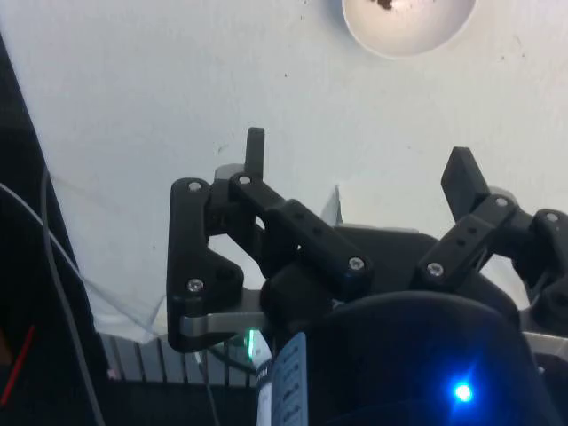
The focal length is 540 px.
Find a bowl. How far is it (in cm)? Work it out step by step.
Location: (408, 21)
Edges: (348, 28), (461, 28)
Apparent size = 461 - 348 = 113 px
Physical size ~ 10.2 cm
Distance = focal length * physical size / apparent size = 540 * 10.2 / 113 = 48.7 cm
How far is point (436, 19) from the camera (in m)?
0.518
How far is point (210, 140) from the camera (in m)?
0.657
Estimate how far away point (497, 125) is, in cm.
62.6
